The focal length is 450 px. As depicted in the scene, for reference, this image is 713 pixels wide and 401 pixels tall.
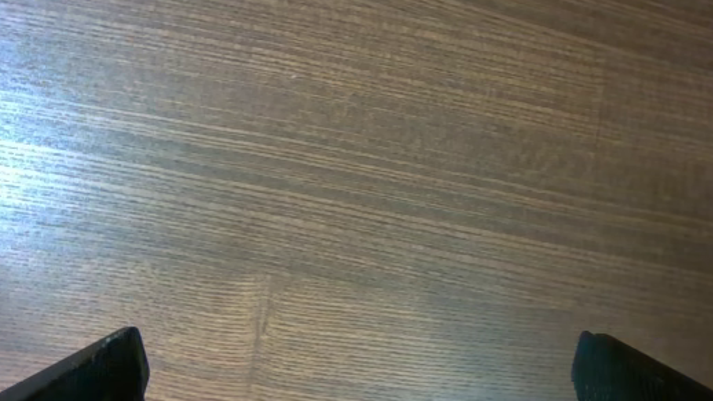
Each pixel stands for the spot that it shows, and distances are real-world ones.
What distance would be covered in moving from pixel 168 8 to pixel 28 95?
0.260 ft

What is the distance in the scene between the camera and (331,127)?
23.1cm

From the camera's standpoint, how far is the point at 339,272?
231 mm

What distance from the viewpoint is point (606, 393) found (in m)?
0.084

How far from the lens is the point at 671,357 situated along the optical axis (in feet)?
0.811

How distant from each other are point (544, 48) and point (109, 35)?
22.9 centimetres

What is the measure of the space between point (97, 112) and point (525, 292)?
23.9 centimetres

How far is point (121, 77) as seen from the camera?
22.3cm

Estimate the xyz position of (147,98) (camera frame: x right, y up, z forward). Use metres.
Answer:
(-0.103, 0.051, 0.224)

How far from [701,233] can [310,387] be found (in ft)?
0.775

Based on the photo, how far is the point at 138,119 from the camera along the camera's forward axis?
8.79 inches

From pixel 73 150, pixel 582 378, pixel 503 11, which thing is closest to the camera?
pixel 582 378

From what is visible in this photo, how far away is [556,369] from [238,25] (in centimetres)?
24.9

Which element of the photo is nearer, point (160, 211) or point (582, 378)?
point (582, 378)

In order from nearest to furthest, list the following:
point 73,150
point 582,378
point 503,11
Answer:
point 582,378
point 73,150
point 503,11

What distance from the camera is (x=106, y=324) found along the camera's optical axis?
0.221 metres

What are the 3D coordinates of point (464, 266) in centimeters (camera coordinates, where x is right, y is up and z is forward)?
(5.8, -3.5, 23.7)

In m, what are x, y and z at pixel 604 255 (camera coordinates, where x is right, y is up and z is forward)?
(0.139, -0.031, 0.244)

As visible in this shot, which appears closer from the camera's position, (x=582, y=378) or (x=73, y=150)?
(x=582, y=378)

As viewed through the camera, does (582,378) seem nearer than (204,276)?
Yes

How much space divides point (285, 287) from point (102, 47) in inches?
5.90

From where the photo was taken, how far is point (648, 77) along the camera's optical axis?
0.248 metres

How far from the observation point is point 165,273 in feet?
0.734
